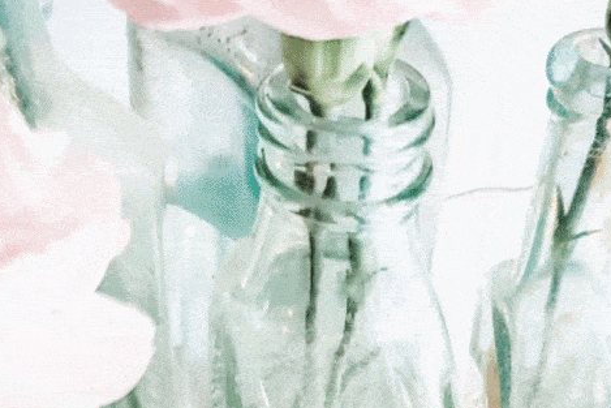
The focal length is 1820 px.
how long the bottle mouth at pixel (x=345, y=147) in real life -> around 0.026m
Do you think the bottle mouth at pixel (x=345, y=147) or the bottle neck at pixel (x=593, y=163) is closer to the camera? -> The bottle mouth is in front.
